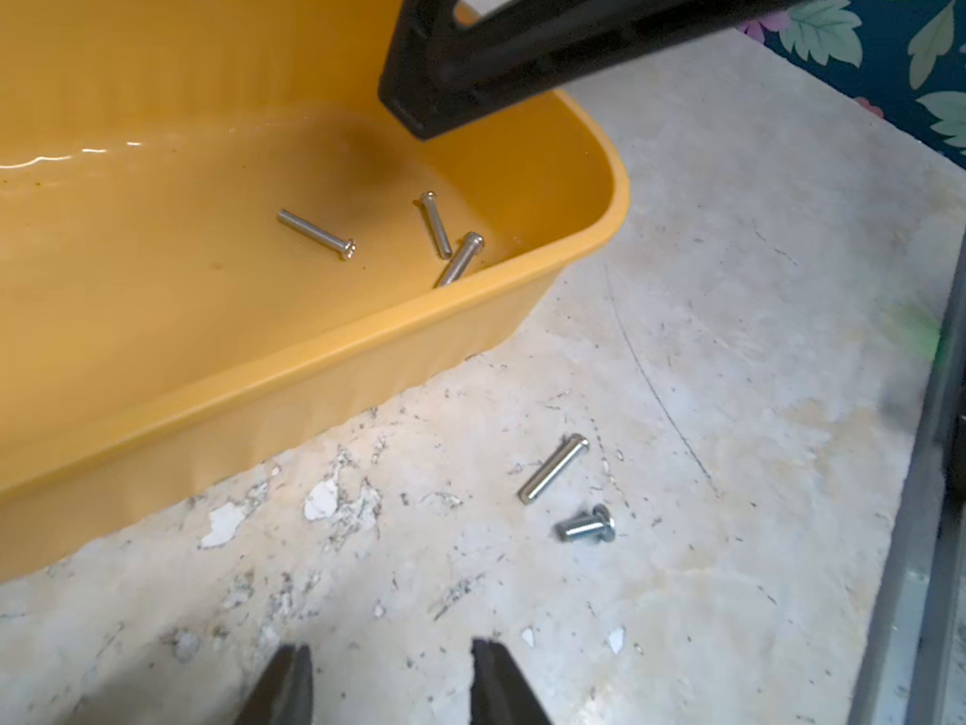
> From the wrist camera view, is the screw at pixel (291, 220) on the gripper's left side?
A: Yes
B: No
A
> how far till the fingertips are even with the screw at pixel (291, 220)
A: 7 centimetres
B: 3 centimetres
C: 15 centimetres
C
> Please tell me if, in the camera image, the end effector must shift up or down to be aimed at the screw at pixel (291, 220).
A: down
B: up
B
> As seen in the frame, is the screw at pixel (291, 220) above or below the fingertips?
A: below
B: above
B
